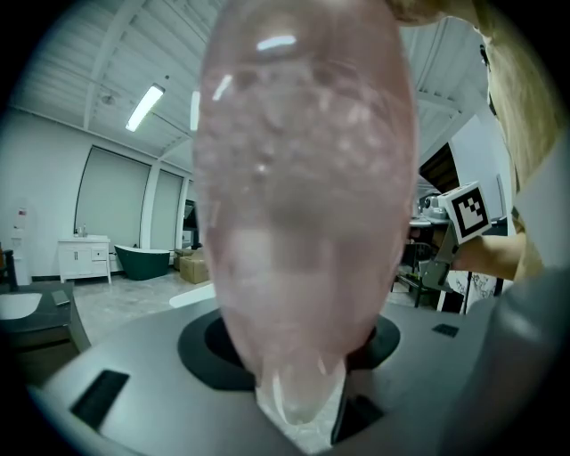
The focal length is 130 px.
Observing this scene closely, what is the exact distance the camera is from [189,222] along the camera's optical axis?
11.854 ft

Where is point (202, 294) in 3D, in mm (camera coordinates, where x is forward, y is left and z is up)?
(1017, 761, -613)

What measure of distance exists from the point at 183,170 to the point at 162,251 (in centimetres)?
229.3

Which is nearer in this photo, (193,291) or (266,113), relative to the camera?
(266,113)

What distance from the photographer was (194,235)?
3826mm

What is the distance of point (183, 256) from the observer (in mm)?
2643

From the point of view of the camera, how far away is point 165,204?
9.102 feet

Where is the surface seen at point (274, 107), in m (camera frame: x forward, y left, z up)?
(0.113, 0.013, 0.125)

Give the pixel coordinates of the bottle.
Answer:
(303, 196)

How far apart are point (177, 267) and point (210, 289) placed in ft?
8.293

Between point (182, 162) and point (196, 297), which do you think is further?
point (182, 162)

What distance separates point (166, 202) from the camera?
9.231 ft

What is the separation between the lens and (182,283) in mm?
2150

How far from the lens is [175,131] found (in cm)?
175.8

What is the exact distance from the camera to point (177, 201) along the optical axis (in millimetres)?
3127

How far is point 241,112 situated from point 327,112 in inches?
3.54

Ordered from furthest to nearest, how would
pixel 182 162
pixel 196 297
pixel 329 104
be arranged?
pixel 182 162 > pixel 196 297 > pixel 329 104

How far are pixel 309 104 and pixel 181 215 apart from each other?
14.039 feet
